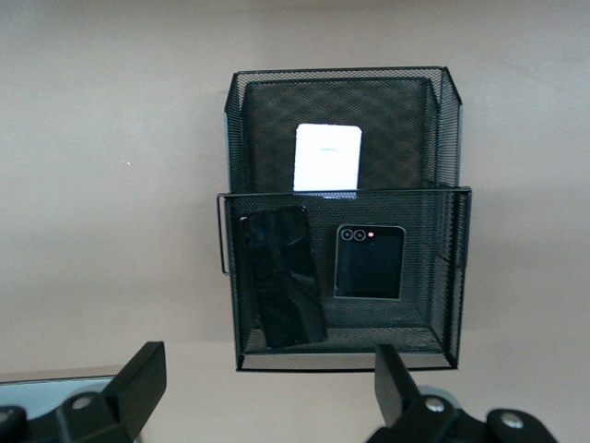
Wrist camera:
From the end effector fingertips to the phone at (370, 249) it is 233 millimetres.
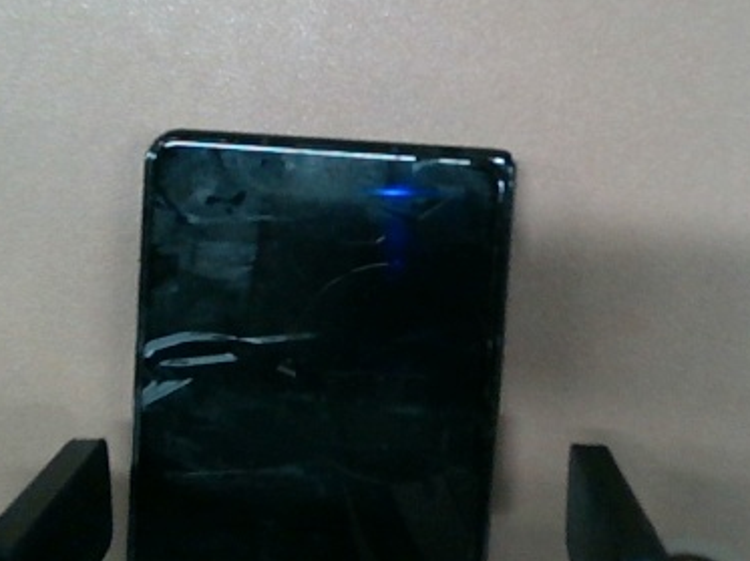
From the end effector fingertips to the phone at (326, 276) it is 44 millimetres.
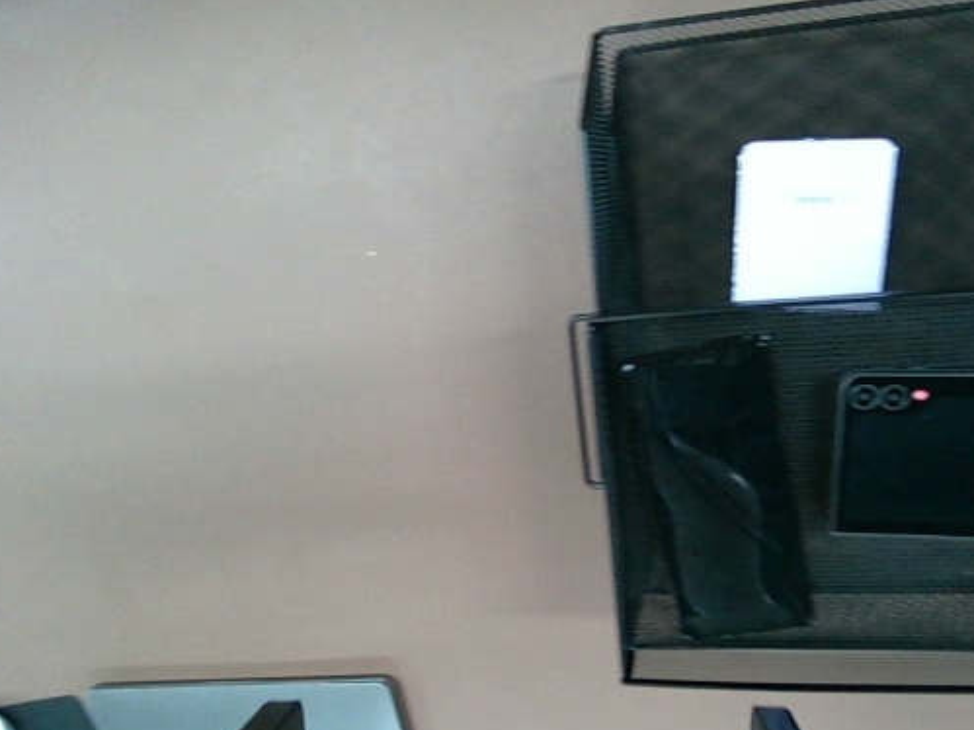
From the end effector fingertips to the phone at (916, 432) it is 260 millimetres.
